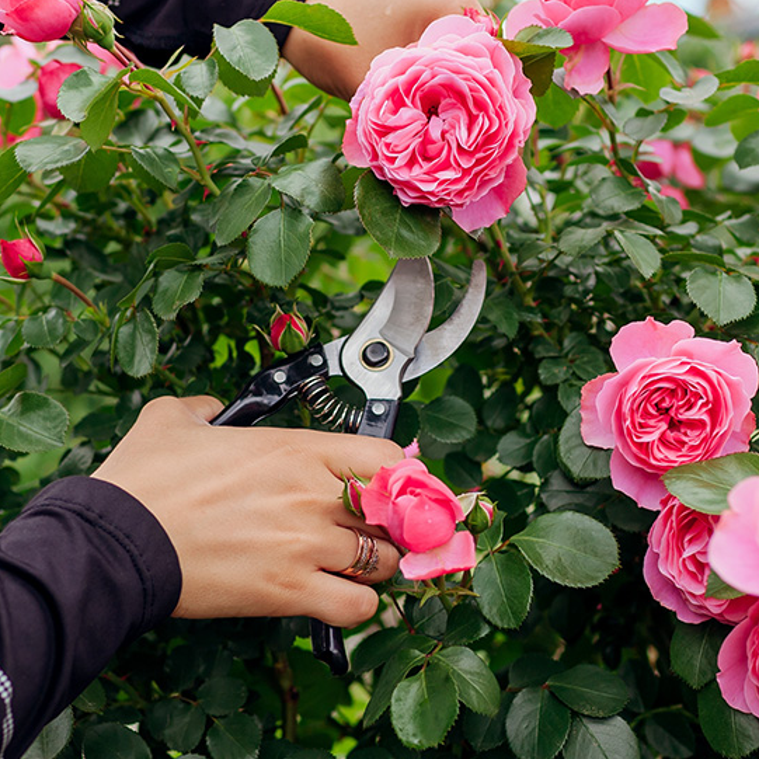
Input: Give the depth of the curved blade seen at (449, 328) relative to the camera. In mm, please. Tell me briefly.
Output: It's 714 mm away.
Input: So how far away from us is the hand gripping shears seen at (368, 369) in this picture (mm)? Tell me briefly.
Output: Somewhere near 703 mm.
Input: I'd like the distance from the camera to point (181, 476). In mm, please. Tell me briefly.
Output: I'd say 648 mm.
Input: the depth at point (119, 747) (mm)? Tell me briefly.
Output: 693 mm.
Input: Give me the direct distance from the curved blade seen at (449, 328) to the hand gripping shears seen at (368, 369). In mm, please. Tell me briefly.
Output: Estimated: 44 mm.
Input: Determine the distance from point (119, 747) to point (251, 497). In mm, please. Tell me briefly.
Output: Roughly 151 mm.
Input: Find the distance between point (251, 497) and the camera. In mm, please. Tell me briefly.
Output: Somewhere near 644 mm.
